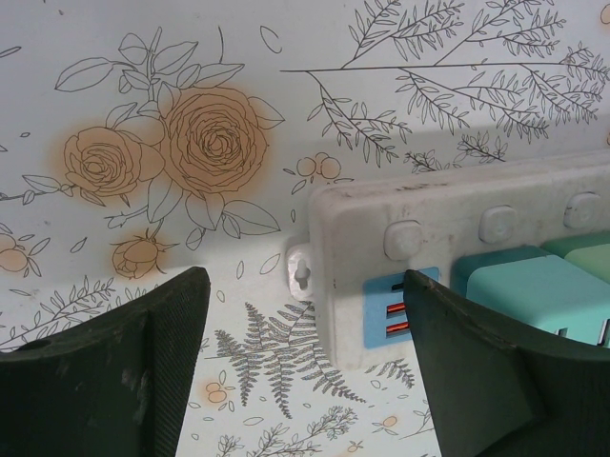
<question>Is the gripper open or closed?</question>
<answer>The gripper is open, with a gap between its fingers.</answer>
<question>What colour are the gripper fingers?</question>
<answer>The gripper fingers are black.</answer>
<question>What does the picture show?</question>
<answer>Two gripper fingers are over a surface with a floral and leaf pattern, next to a pale plastic object with teal and green parts.</answer>
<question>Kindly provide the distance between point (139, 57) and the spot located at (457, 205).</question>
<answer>5.1 inches</answer>
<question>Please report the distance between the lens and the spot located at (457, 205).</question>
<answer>5.7 inches</answer>
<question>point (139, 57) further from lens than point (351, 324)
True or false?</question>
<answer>false</answer>
